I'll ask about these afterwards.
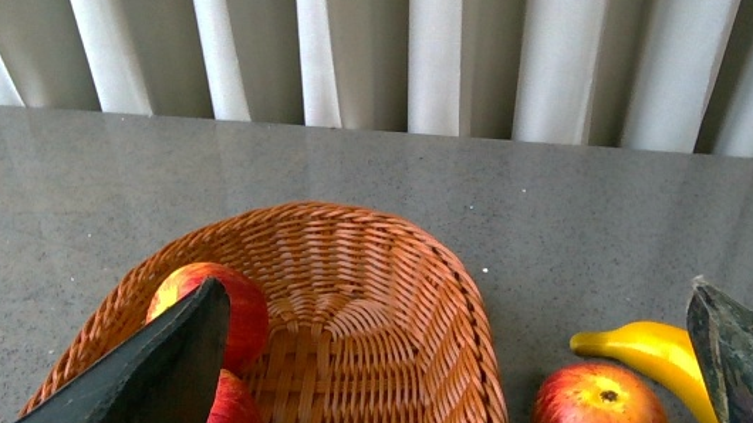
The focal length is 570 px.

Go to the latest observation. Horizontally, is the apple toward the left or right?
right
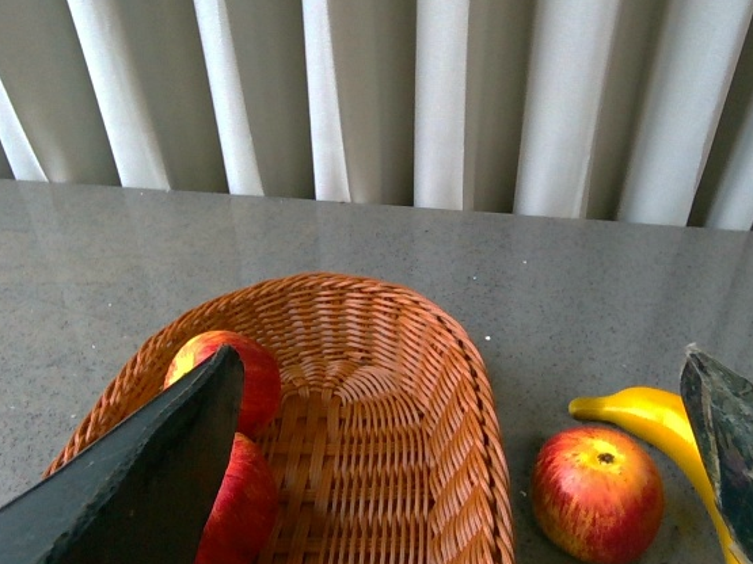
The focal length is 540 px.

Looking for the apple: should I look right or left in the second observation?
right
